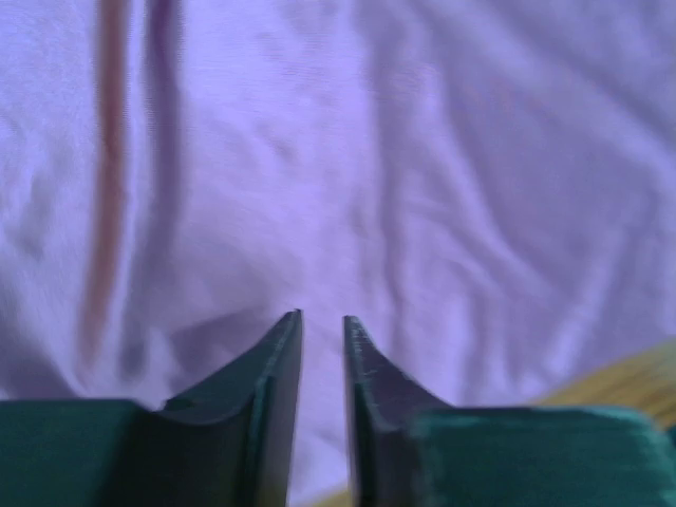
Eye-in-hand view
Input: left or right to line up w/ the cloth seen at column 439, row 171?
Output: Right.
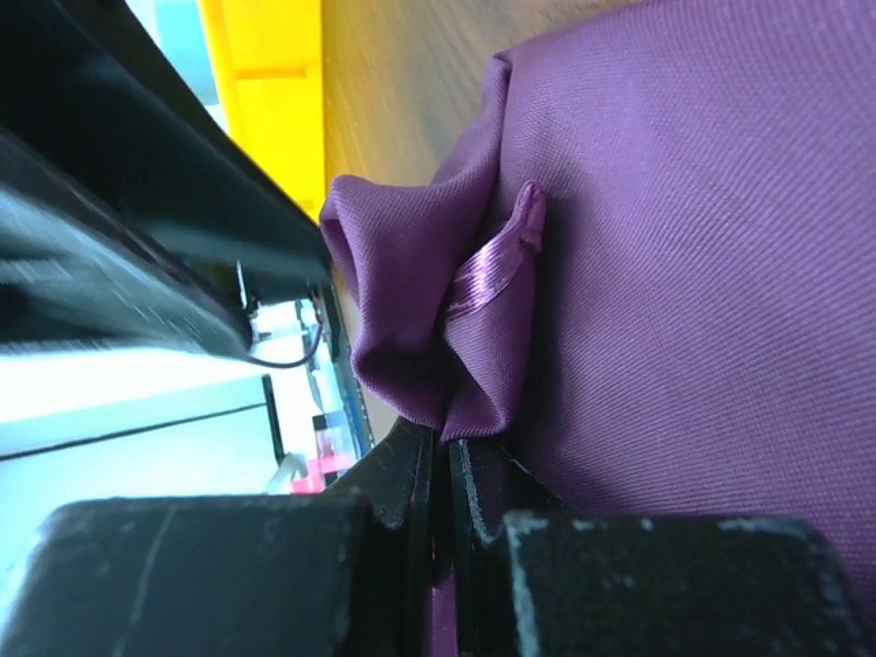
Input: left or right to line up w/ the cloth seen at column 674, row 362?
Output: Right.
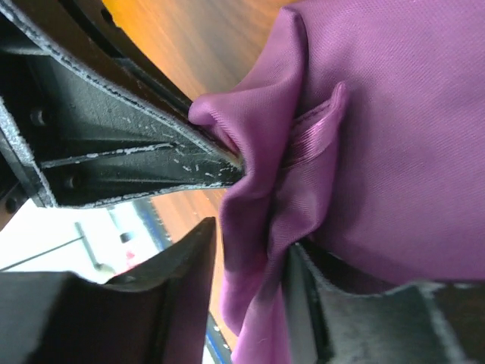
Input: left or right to line up w/ the cloth seen at column 354, row 120?
Output: Right.
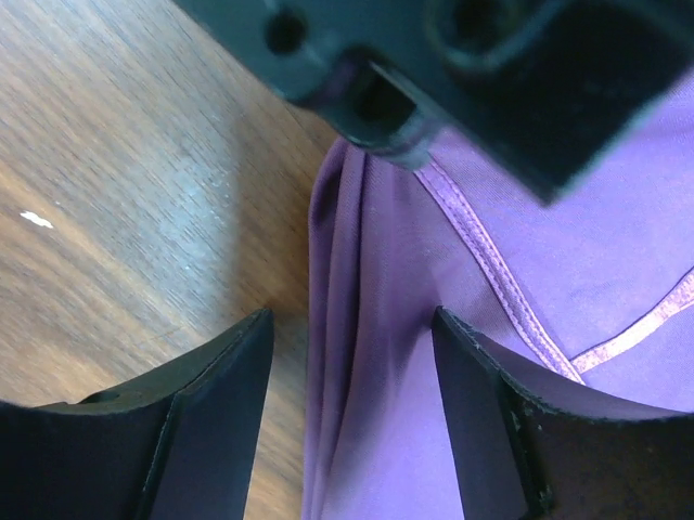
Input: left or right to line up w/ the cloth seen at column 579, row 284?
Output: Right.
